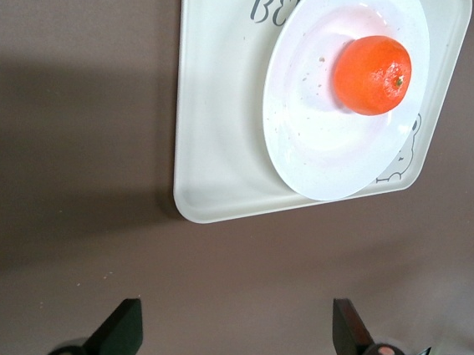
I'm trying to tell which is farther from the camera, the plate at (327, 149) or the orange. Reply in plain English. The plate, it's more distant.
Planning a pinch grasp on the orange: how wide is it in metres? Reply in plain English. My estimate is 0.071 m.
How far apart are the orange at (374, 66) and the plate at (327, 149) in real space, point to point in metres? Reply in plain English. approx 0.107 m
